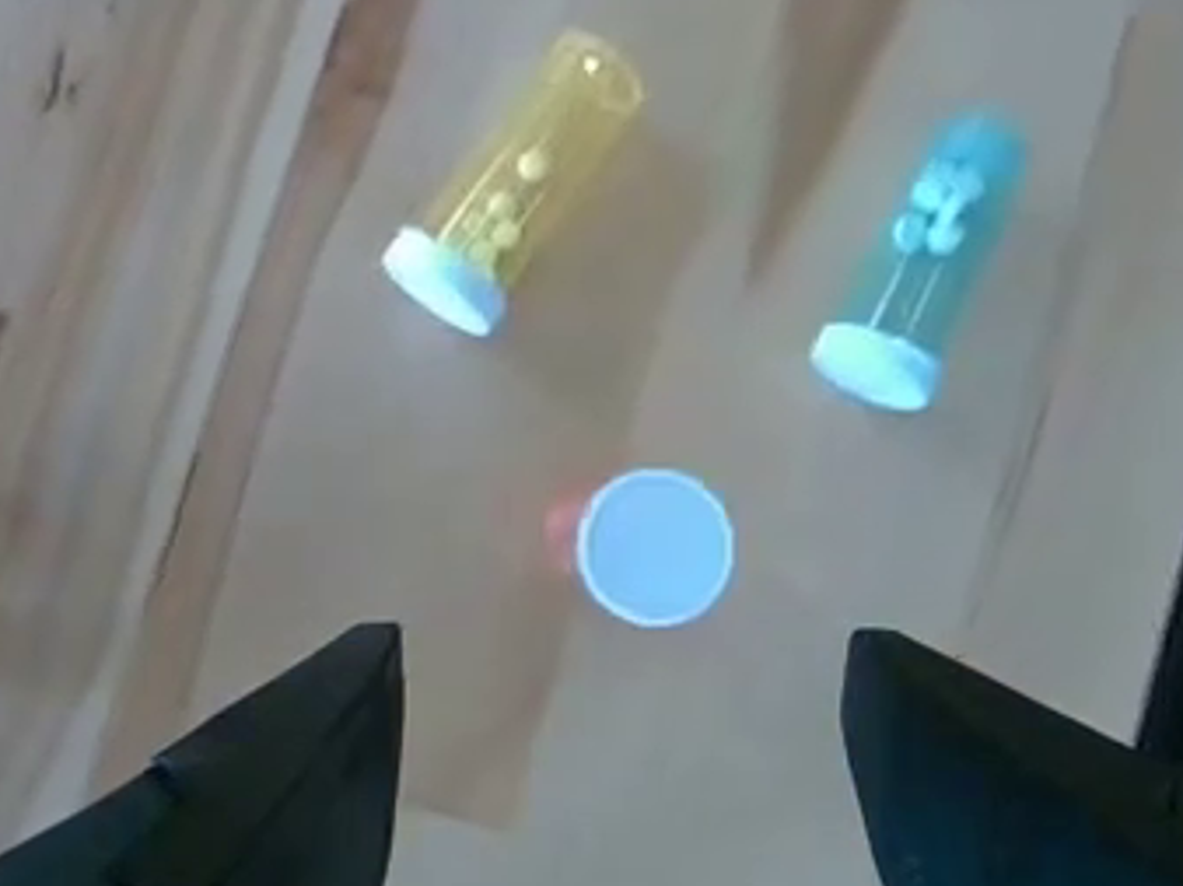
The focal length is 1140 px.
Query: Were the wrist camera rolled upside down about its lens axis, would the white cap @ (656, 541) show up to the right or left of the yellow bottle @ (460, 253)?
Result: left
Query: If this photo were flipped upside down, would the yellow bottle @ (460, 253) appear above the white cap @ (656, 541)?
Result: no
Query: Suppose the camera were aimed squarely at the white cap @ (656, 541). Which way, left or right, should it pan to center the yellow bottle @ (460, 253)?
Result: left
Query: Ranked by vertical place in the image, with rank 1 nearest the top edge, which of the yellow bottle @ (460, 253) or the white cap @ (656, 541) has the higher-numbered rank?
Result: the white cap
